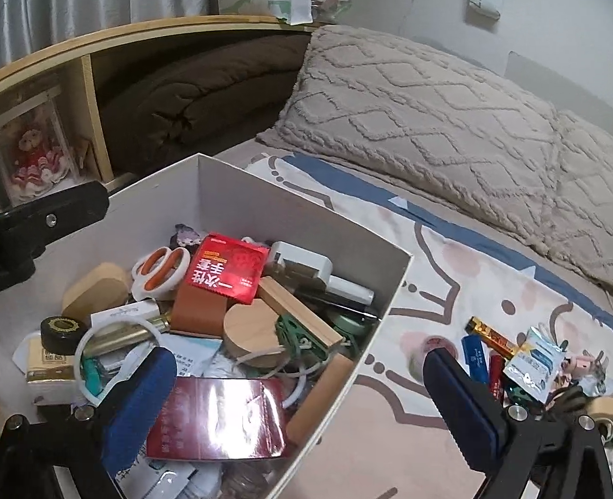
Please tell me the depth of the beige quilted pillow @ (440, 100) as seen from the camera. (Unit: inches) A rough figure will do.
20 inches
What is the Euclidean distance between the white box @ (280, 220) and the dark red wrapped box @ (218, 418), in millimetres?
197 millimetres
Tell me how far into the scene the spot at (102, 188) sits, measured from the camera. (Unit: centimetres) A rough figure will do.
11 centimetres
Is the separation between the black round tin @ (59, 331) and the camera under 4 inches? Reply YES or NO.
NO
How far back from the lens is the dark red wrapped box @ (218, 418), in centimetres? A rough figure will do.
15 centimetres
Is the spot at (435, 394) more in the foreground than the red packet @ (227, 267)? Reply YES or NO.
YES
